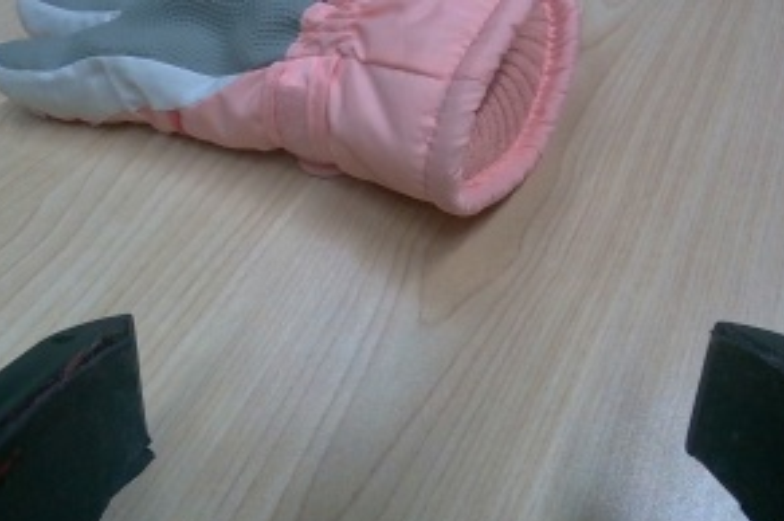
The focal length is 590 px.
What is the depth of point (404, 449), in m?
0.125
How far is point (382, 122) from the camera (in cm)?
14.2
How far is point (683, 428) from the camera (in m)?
0.122
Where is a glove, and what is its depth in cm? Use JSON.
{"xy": [404, 89], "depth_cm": 13.8}
